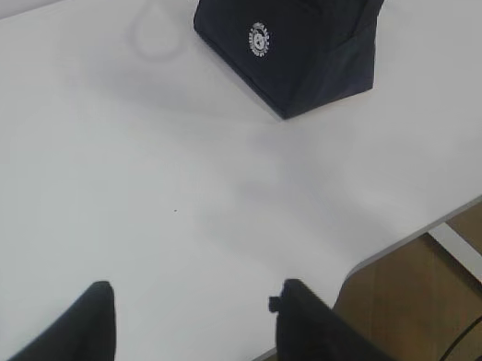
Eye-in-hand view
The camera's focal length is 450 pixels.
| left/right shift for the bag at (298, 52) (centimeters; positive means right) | 10.6 |
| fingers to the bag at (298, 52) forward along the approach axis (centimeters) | 37.5 |
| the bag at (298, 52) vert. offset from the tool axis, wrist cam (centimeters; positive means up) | 4.1 |
